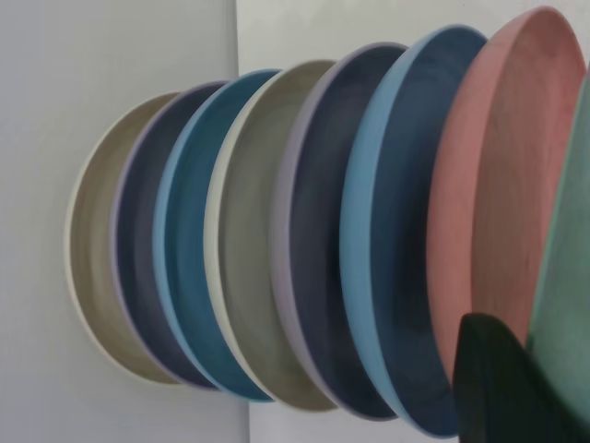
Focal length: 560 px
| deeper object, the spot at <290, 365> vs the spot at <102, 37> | spot at <102, 37> |
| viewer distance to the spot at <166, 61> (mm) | 445 |
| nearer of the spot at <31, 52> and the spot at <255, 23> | spot at <31, 52> |
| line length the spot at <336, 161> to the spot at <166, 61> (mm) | 244 |
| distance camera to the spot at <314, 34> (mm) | 460 |
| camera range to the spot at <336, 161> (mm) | 259 |
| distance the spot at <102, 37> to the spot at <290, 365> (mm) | 272 |
